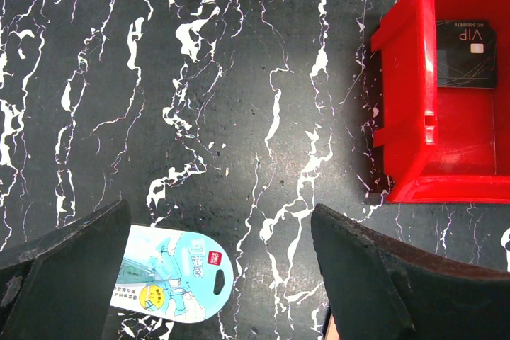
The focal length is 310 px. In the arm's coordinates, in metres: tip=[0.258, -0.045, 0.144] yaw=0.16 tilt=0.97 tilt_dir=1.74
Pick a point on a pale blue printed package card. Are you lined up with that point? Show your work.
Pale blue printed package card: at (173, 273)
Where the gripper would land, going straight down: (223, 206)
Error right in the picture ≈ -0.045 m
Error up in the picture ≈ -0.060 m
Picture right, in the arm's axes = (cos(yaw), sin(yaw)) = (cos(0.16), sin(0.16)) = (0.987, 0.159)
Picture up, in the arm's axes = (-sin(yaw), cos(yaw)) = (-0.159, 0.987)
Move = error right × picture right + error up × picture up = -0.045 × (0.987, 0.159) + (-0.060) × (-0.159, 0.987) = (-0.035, -0.066) m
New position = tip + move = (0.258, -0.045) + (-0.035, -0.066) = (0.223, -0.111) m
Distance to move = √((-0.035)² + (-0.066)²) = 0.075 m
Lined up (within 0.02 m)? 0.075 ≥ 0.02, so no
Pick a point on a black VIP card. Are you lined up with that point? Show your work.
Black VIP card: at (465, 53)
Where the gripper would land, going straight down: (223, 206)
Error right in the picture ≈ 0.217 m
Error up in the picture ≈ 0.136 m
Picture right, in the arm's axes = (cos(yaw), sin(yaw)) = (cos(0.16), sin(0.16)) = (0.987, 0.159)
Picture up, in the arm's axes = (-sin(yaw), cos(yaw)) = (-0.159, 0.987)
Move = error right × picture right + error up × picture up = 0.217 × (0.987, 0.159) + 0.136 × (-0.159, 0.987) = (0.193, 0.169) m
New position = tip + move = (0.258, -0.045) + (0.193, 0.169) = (0.451, 0.124) m
Distance to move = √(0.193² + 0.169²) = 0.257 m
Lined up (within 0.02 m)? 0.257 ≥ 0.02, so no
